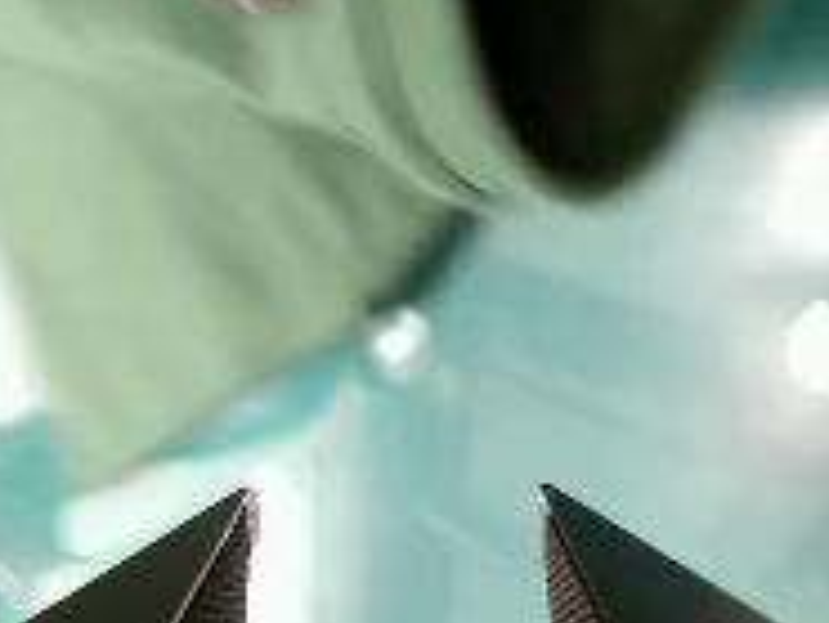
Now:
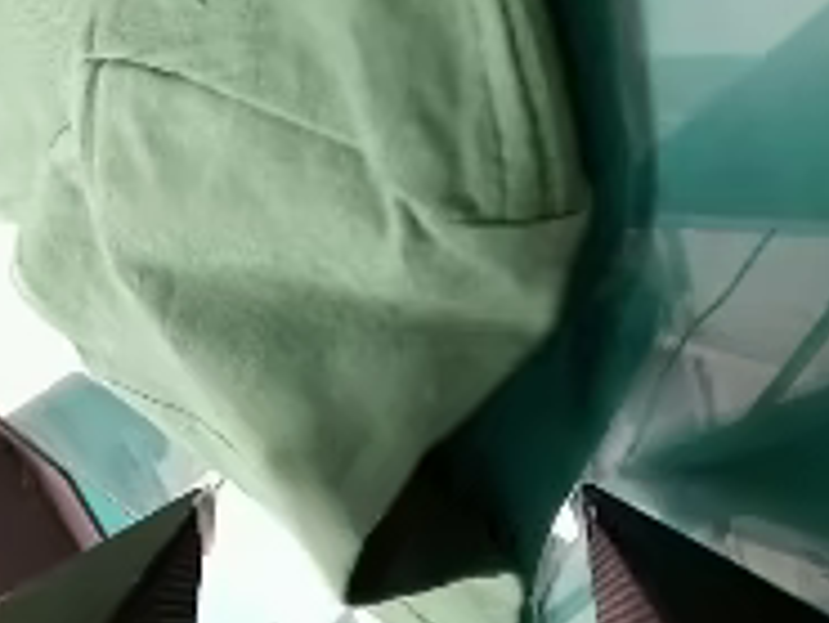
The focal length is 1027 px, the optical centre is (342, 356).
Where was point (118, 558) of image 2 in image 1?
on the gripper
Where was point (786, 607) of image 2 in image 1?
on the gripper
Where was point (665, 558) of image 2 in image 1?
on the gripper
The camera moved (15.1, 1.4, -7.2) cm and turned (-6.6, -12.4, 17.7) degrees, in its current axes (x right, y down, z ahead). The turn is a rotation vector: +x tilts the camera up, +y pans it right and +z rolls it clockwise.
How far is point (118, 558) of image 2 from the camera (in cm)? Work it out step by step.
Same point in image 1: it moves with the camera, so can't triangulate
Estimated depth ≈ 13.8 cm
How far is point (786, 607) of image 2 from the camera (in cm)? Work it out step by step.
Same point in image 1: it moves with the camera, so can't triangulate
Estimated depth ≈ 11.8 cm
